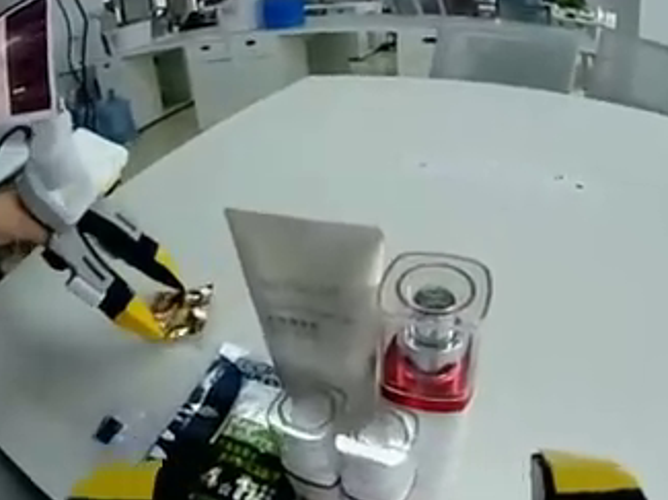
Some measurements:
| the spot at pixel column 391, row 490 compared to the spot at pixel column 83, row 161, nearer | The spot at pixel column 391, row 490 |
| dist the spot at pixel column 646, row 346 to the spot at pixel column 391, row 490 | 28.5 centimeters |
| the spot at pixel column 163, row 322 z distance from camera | 37.0 centimeters |
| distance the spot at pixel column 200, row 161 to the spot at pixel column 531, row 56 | 92.5 centimeters |
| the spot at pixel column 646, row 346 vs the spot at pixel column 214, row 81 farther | The spot at pixel column 214, row 81 |
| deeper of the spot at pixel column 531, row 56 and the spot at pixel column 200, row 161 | The spot at pixel column 531, row 56 |
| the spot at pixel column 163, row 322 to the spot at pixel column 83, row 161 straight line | 16.3 centimeters |
